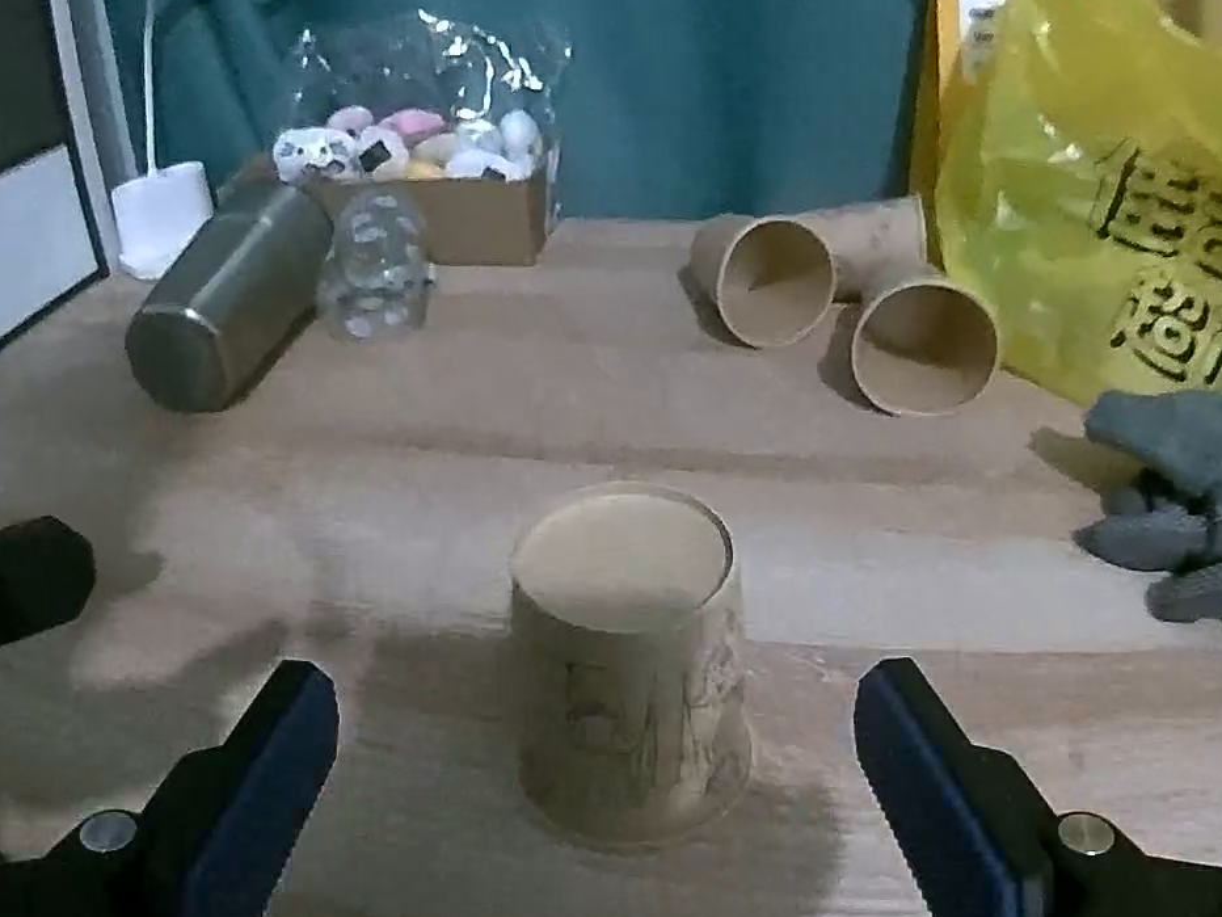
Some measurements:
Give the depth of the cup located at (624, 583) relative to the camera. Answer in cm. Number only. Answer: 18.0
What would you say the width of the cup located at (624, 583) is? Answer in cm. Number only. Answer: 5.2
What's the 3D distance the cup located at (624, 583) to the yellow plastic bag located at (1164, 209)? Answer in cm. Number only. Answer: 38.0
